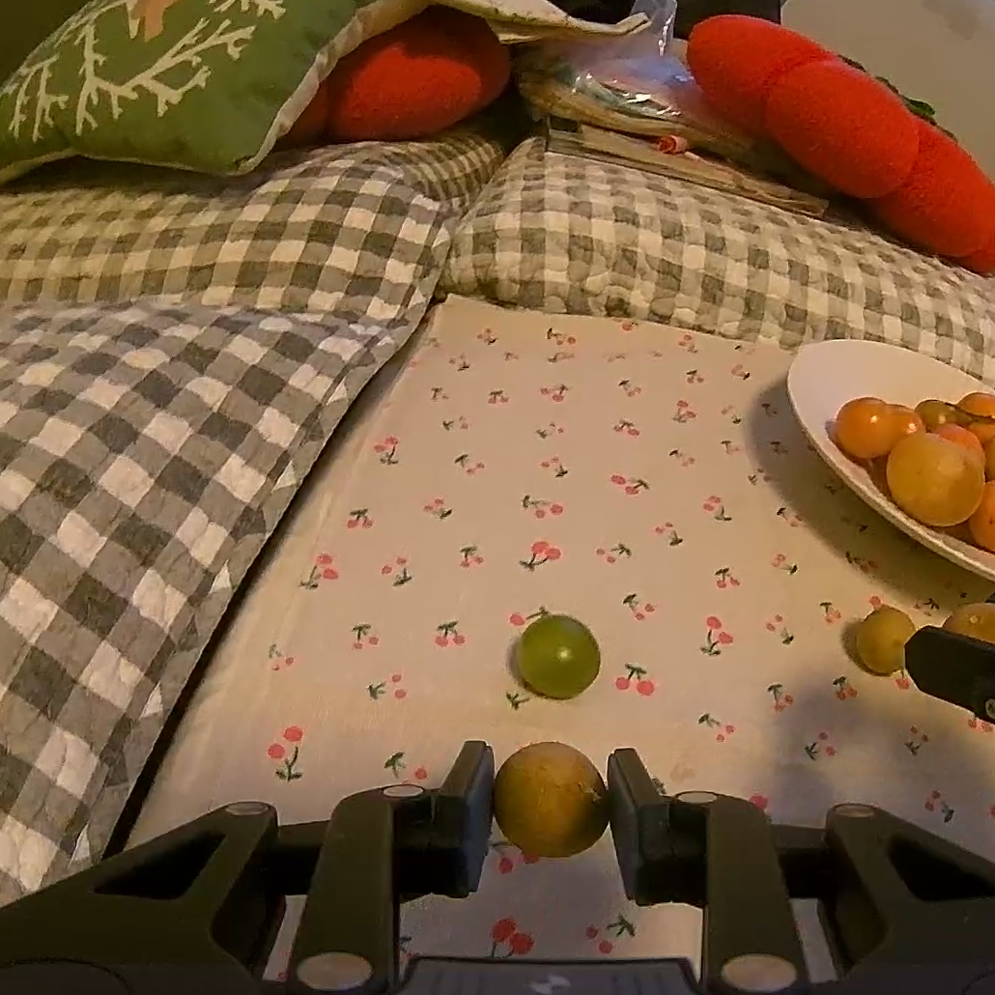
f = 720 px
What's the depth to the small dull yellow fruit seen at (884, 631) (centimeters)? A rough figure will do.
26 centimeters
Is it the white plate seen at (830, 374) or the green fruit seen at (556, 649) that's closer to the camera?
the green fruit
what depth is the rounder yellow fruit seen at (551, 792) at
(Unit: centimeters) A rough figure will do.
14 centimeters
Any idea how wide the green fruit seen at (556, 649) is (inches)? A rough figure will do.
1 inch
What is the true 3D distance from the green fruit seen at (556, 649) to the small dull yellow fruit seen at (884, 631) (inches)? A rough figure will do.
5 inches
